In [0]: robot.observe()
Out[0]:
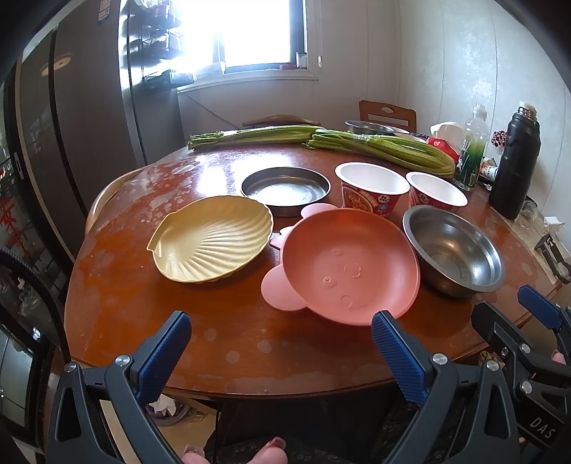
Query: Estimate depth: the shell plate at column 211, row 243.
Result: 247mm
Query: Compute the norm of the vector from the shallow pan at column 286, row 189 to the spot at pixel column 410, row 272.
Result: 236mm
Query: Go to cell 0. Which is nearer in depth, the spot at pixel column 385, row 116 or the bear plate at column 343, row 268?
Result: the bear plate at column 343, row 268
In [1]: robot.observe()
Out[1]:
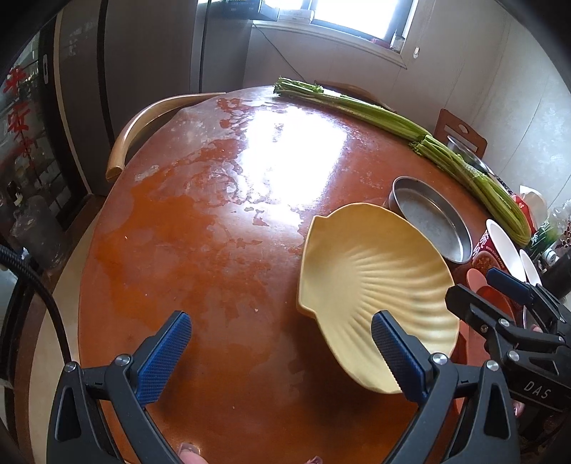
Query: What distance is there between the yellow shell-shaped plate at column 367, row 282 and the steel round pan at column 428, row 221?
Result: 158mm
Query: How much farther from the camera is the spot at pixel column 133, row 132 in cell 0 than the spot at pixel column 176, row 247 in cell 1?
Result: 513mm
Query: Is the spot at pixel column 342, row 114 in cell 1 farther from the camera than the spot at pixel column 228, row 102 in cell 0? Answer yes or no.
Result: no
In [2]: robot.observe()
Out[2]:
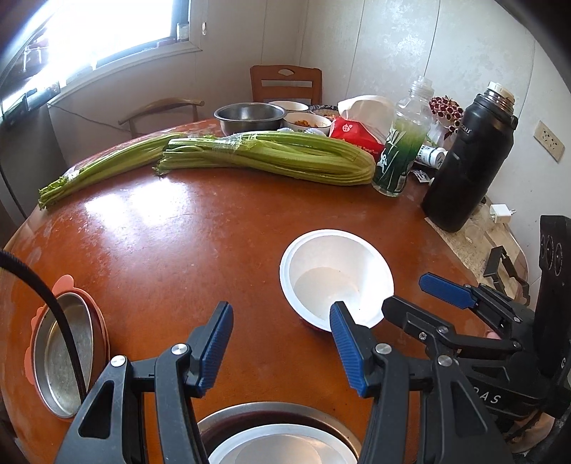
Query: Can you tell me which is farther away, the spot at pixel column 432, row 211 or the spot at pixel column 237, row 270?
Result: the spot at pixel column 432, row 211
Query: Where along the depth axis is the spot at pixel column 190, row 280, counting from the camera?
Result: 232mm
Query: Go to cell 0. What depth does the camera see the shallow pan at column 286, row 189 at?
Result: 350mm
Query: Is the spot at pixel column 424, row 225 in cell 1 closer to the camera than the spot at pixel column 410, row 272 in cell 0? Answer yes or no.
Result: no
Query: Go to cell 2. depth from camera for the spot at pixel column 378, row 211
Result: 339mm
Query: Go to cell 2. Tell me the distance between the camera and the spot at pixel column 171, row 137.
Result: 363mm
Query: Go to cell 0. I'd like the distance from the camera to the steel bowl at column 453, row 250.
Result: 229mm
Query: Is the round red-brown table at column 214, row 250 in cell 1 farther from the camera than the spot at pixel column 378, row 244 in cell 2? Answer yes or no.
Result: no
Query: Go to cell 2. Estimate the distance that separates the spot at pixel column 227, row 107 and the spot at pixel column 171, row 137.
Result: 174mm
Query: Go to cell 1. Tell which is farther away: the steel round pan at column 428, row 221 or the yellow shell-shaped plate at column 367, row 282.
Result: the steel round pan
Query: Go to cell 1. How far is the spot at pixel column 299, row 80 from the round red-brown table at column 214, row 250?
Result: 1305mm
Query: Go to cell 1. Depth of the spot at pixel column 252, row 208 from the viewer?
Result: 189mm
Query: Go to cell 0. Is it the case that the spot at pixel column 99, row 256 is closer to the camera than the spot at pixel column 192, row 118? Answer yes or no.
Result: yes
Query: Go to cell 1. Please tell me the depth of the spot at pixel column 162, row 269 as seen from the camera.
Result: 139mm
